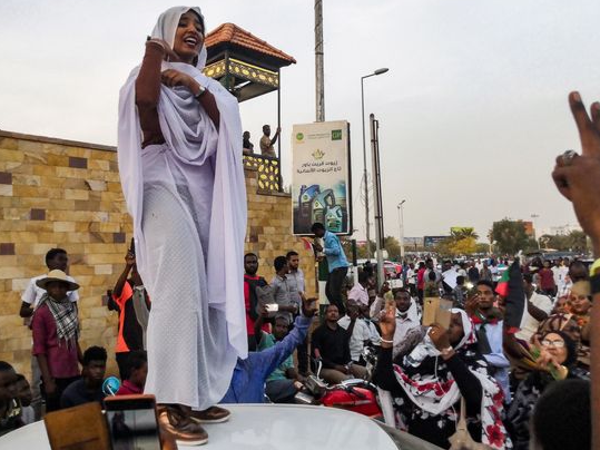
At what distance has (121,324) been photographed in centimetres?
585

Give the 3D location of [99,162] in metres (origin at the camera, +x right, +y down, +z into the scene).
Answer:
(-3.16, -0.99, 9.16)

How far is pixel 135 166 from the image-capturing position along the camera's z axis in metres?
2.46

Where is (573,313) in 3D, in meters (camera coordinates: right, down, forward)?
(2.42, 0.78, 5.20)

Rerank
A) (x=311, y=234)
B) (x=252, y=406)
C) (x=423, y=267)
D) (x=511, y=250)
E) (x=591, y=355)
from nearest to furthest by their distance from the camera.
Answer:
(x=591, y=355) < (x=252, y=406) < (x=311, y=234) < (x=423, y=267) < (x=511, y=250)

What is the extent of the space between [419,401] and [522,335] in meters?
2.46

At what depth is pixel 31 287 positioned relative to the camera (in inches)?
245

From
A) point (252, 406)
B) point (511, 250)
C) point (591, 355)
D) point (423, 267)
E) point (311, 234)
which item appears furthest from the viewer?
point (511, 250)

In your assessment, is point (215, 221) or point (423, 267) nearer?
point (215, 221)

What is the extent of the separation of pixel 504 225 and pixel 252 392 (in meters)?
61.7

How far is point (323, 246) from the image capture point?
36.5 ft

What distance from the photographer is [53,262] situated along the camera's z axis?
587 centimetres

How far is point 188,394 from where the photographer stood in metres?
2.21

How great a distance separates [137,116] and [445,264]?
65.7 feet

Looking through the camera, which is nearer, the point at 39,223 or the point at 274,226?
the point at 39,223

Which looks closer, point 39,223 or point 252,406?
point 252,406

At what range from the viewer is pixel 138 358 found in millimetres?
4076

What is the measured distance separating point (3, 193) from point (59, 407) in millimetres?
4415

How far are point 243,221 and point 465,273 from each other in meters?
21.2

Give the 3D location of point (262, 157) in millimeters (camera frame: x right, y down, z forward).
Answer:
(-880, -1561, 13576)

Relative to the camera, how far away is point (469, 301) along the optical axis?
6244 mm

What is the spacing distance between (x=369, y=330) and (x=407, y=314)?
61.1 inches

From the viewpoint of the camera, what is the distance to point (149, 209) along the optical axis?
248 centimetres
